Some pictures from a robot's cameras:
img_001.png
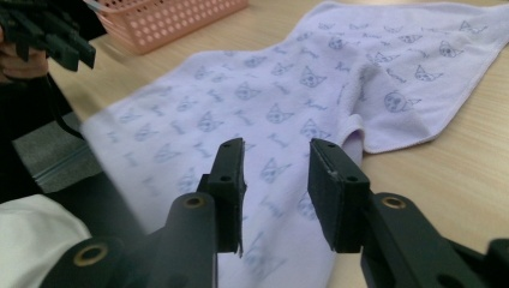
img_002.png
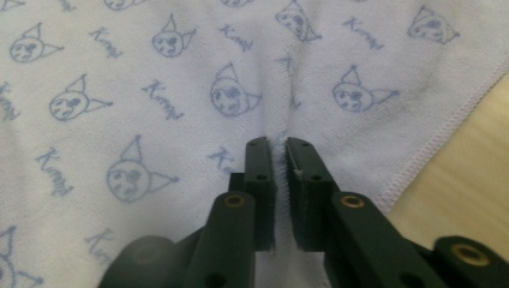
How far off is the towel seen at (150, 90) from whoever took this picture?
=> approx. 172 millimetres
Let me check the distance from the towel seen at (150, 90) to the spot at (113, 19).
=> approx. 77 millimetres
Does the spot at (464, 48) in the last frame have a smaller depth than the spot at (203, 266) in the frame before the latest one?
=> no
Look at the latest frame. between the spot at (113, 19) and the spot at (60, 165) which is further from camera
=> the spot at (113, 19)
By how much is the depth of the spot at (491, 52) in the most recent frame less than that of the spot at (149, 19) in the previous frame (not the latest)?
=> 302 millimetres
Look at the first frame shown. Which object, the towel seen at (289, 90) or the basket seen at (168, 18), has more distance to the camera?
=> the basket
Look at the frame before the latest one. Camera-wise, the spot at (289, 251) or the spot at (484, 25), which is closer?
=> the spot at (289, 251)
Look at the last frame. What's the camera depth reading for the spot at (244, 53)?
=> approx. 172 millimetres
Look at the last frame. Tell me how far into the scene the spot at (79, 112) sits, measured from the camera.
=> approx. 171 millimetres
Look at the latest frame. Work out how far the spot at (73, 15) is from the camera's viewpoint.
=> approx. 204 millimetres
